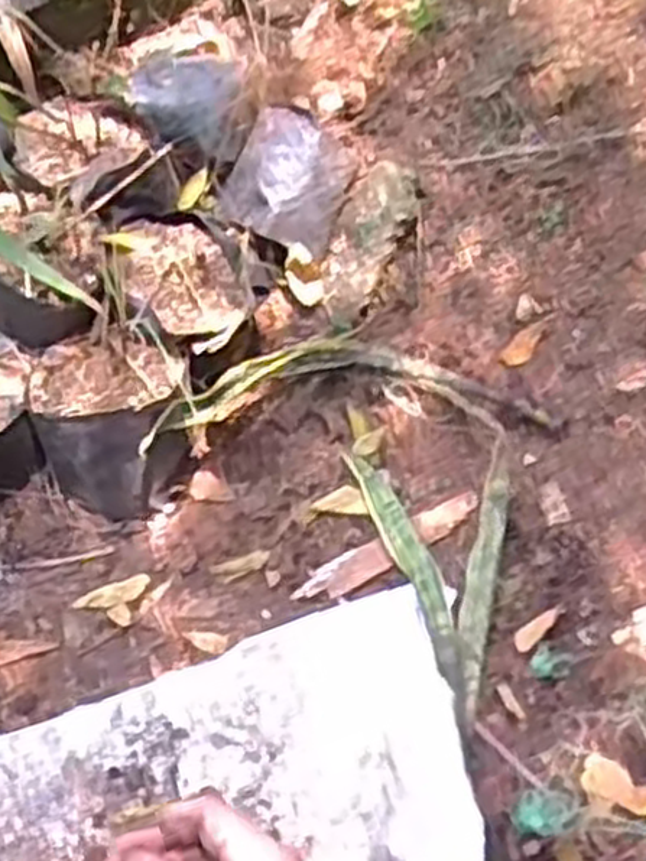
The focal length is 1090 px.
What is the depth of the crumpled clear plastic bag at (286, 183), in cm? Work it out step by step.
Edges: (305, 114), (255, 234)
Real size ≈ 10.5 cm
Size in pixels = √((305 - 255)² + (234 - 114)²) = 130 px
Distance = focal length × real size / size in pixels = 1090 × 10.5 / 130 = 88.0 cm
